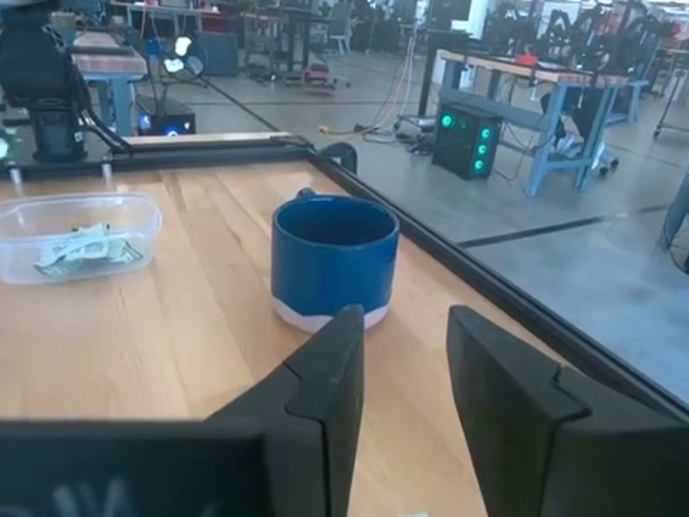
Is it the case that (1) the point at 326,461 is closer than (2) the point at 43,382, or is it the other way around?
(1) the point at 326,461

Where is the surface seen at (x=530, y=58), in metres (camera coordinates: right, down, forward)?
(1.240, -1.333, 3.036)

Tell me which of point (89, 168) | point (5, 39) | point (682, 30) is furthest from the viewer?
point (682, 30)

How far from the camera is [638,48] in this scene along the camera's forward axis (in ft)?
10.445

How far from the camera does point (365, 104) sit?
14.913 feet

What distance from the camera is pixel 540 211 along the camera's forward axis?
9.450 ft

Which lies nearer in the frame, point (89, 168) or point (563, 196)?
point (89, 168)

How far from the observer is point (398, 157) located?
369.4 cm

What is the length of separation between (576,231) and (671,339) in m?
0.989

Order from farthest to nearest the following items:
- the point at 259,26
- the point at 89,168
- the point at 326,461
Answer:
the point at 259,26
the point at 89,168
the point at 326,461

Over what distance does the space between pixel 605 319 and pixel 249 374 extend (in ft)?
6.321

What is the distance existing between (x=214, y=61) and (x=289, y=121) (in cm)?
153.7

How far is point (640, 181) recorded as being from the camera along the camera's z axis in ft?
11.921

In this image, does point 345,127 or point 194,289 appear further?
point 345,127

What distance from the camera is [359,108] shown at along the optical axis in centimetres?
444.8

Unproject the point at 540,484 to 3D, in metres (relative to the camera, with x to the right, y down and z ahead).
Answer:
(0.026, 0.030, 0.062)

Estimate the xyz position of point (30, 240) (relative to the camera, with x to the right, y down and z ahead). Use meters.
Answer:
(-0.259, -0.015, 0.391)

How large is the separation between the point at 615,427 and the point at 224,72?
525.2cm

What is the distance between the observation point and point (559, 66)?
290.0 centimetres

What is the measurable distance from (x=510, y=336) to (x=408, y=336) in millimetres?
293

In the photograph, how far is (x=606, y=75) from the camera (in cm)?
299.7

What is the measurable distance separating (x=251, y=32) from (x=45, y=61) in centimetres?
472.2

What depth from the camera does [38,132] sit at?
2.030 feet
